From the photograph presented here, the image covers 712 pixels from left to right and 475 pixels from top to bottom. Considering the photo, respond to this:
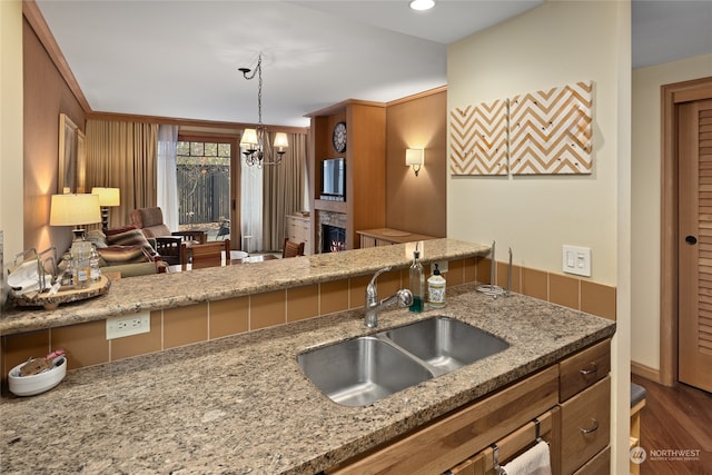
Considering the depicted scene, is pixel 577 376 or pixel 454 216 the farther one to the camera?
pixel 454 216

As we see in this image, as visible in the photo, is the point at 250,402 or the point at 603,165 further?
the point at 603,165

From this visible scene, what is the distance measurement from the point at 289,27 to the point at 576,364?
2.68m

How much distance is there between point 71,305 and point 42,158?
2.63 meters

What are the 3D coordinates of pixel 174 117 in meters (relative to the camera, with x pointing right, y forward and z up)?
(-3.04, 6.59, 2.01)

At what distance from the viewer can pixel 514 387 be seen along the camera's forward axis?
120cm

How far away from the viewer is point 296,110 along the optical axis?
586 centimetres

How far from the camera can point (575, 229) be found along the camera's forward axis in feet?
5.57

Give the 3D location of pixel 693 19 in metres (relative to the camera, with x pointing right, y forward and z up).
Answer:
(1.86, 2.17, 1.20)

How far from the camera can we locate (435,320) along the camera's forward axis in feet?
5.38

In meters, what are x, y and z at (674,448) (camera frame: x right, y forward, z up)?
(1.85, 2.28, -1.22)

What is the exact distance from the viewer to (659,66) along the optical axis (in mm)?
2875

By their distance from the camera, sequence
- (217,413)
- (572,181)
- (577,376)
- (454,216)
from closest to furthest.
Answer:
(217,413) → (577,376) → (572,181) → (454,216)

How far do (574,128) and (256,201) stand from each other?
6846 mm

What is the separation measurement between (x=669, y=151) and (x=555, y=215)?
184 cm

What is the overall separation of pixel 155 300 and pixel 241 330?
0.31 metres

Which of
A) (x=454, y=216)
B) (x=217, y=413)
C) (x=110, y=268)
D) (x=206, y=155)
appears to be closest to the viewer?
(x=217, y=413)

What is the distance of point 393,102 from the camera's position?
5062 mm

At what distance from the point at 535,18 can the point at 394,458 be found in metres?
1.90

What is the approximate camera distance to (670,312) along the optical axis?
296 cm

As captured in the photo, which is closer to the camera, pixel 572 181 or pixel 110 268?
pixel 572 181

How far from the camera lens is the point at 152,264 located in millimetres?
2889

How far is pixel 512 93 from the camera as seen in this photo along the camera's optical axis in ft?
6.27
